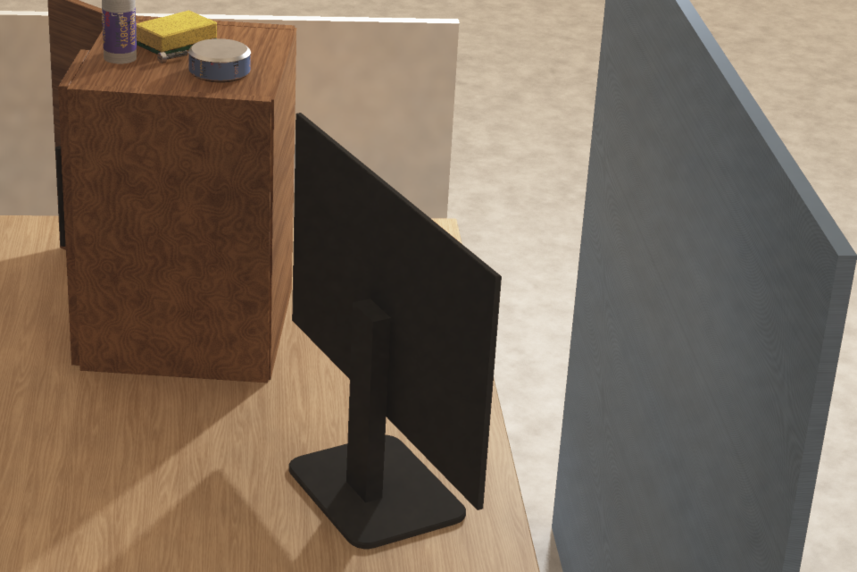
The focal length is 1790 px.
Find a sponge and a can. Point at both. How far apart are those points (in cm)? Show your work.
Sponge: at (174, 32), depth ≈ 253.4 cm
Can: at (219, 60), depth ≈ 244.2 cm
Offset in the image plane ≈ 9.0 cm
Depth offset = 253.4 - 244.2 = 9.2 cm
Distance = √(offset in the image plane² + depth offset²) = √(9.0² + 9.2²) = 12.9 cm
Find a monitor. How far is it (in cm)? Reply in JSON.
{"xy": [391, 348], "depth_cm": 224.5}
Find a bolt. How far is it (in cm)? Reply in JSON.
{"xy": [165, 57], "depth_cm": 250.4}
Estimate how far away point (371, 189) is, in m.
2.207
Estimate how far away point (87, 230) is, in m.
2.508
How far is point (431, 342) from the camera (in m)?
2.145
